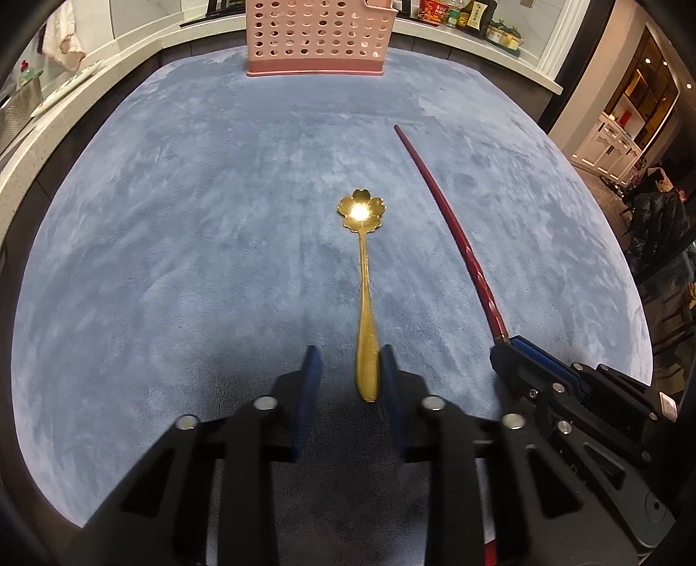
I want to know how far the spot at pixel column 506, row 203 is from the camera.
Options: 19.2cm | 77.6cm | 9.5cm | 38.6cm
19.2cm

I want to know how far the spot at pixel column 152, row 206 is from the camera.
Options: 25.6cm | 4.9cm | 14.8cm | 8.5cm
14.8cm

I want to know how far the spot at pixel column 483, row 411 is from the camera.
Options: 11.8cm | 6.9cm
11.8cm

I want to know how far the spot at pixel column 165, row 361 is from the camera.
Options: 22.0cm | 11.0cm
11.0cm

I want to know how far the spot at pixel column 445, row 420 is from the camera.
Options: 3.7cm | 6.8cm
6.8cm

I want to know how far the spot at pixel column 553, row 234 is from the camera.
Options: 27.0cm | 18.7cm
18.7cm

